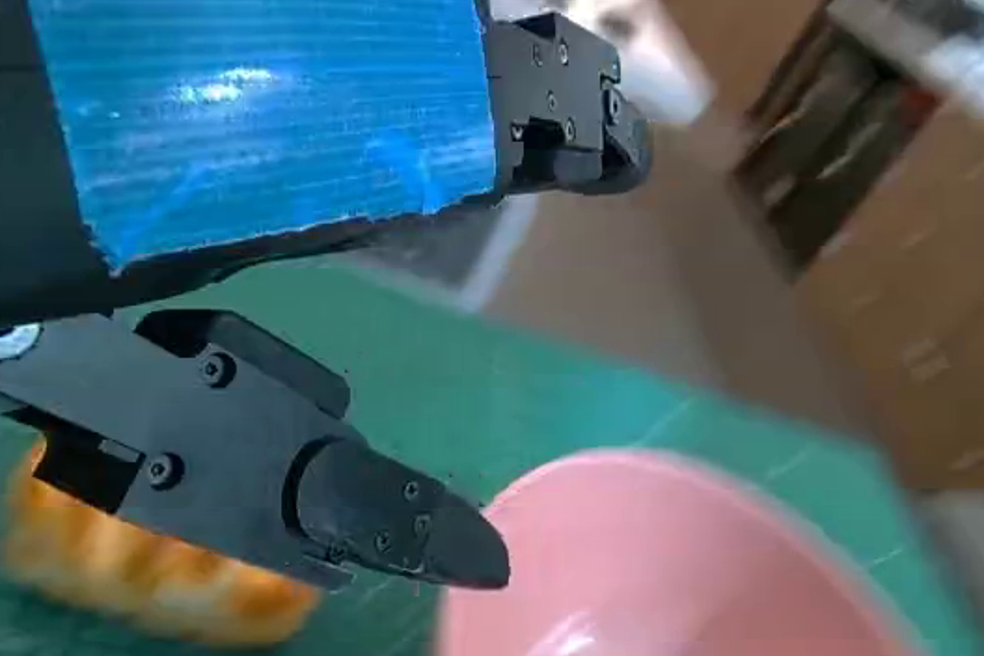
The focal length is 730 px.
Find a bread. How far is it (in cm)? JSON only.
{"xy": [146, 573], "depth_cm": 23.9}
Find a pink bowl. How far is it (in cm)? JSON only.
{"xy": [697, 627], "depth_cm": 32.0}
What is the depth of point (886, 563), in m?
0.479
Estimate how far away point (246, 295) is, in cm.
41.1
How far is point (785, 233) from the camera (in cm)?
293.3
